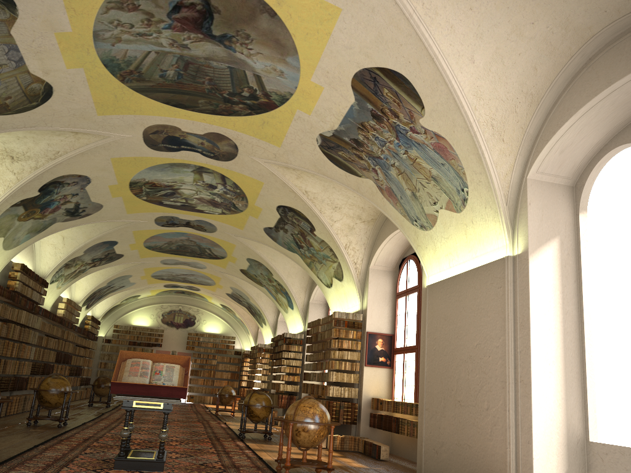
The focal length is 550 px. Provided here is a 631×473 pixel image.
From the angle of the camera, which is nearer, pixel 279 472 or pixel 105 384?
pixel 279 472

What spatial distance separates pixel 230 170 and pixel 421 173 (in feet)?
21.9

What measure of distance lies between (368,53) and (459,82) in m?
1.58

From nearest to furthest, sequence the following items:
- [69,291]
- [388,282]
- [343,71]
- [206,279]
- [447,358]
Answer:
[343,71] → [447,358] → [388,282] → [69,291] → [206,279]

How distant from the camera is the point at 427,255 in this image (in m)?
12.0

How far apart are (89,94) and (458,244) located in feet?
27.0

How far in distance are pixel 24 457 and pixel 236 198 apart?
33.0 feet

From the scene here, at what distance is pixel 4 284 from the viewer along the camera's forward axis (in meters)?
18.4

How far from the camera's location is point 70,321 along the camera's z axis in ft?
90.5

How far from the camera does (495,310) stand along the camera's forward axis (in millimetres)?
9333

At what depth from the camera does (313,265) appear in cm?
1921

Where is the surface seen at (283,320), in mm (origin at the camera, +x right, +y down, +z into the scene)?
(-1862, 4212, 31446)

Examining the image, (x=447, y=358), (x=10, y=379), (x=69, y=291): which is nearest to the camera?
(x=447, y=358)

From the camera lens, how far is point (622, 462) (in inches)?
296

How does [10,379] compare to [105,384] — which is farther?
[105,384]

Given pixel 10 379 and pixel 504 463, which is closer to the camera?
pixel 504 463

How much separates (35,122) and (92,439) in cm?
733

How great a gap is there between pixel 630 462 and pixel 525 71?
19.0 feet

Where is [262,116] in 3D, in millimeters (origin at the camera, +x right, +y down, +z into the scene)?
(-1174, -2915, 12179)

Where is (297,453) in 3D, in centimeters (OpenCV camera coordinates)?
(-44, 513, 1358)

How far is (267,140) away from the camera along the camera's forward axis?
1322 centimetres

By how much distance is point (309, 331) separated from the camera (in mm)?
18981

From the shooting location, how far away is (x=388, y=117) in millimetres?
10151
